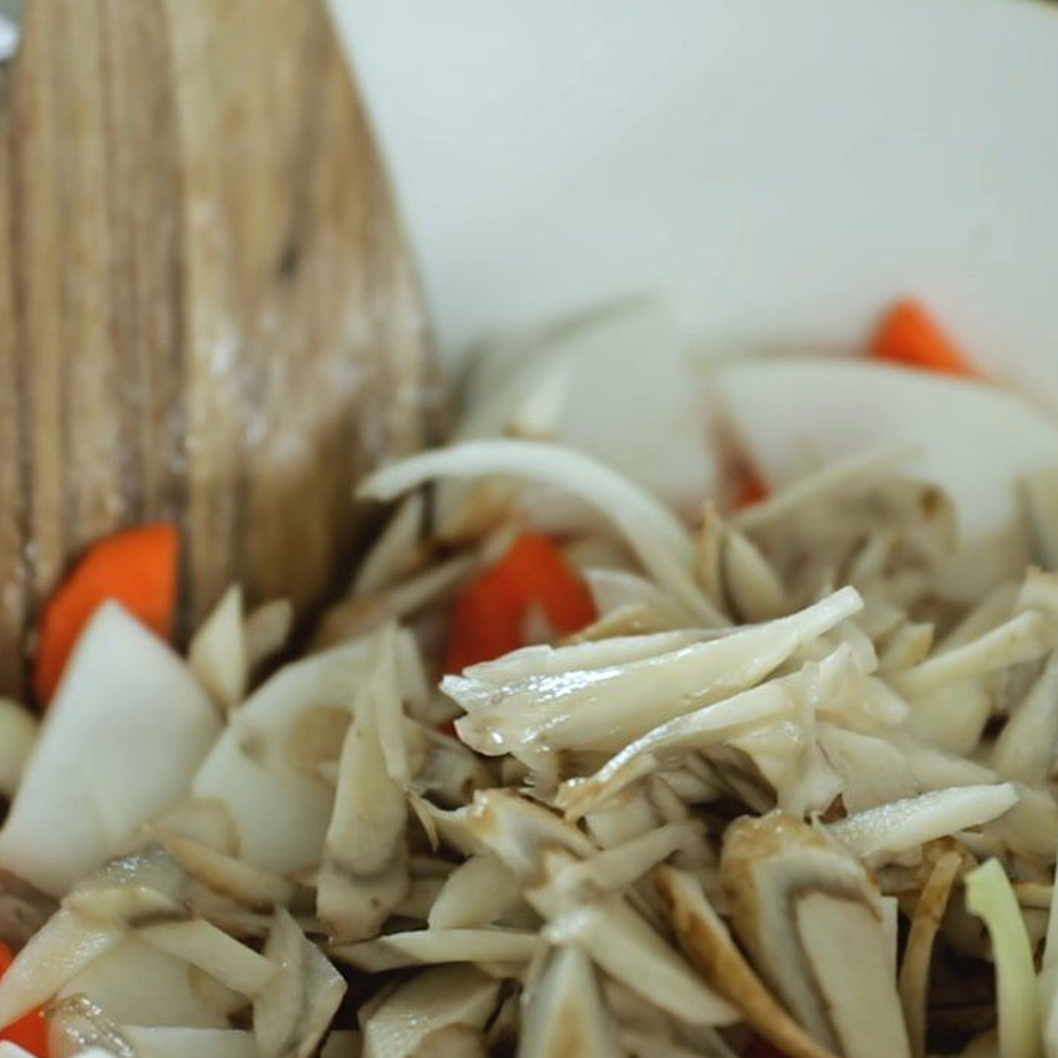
the carrot slice at (109, 580) camera range: 336 millimetres
estimated depth of the spot at pixel (953, 1011): 276 millimetres
the spot at pixel (388, 12) to the carrot slice at (109, 580) straight line: 89 millimetres
true distance the spot at pixel (953, 1011) to the spot at pixel (1038, 745): 37 millimetres
the spot at pixel (1038, 745) camera depth: 295 millimetres
